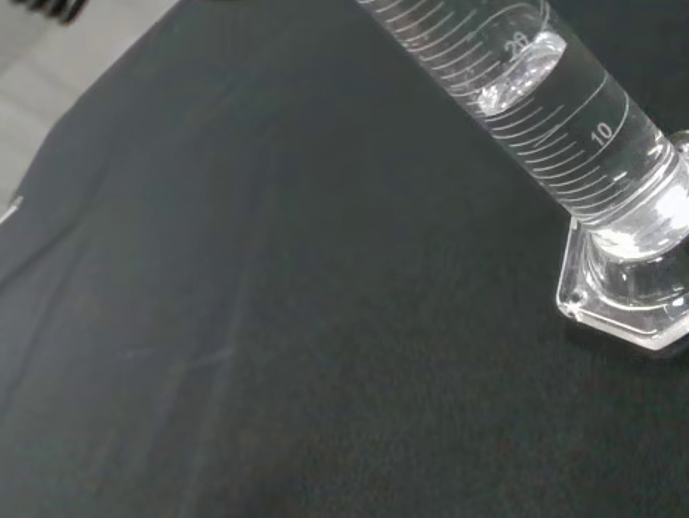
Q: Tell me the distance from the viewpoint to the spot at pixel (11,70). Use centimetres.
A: 130.6
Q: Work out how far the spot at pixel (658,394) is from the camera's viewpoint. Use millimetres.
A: 197
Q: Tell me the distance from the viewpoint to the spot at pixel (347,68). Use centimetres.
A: 44.0
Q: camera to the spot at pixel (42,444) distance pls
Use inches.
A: 17.5
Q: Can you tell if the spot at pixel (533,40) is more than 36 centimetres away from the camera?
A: no
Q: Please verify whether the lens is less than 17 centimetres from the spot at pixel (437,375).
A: no
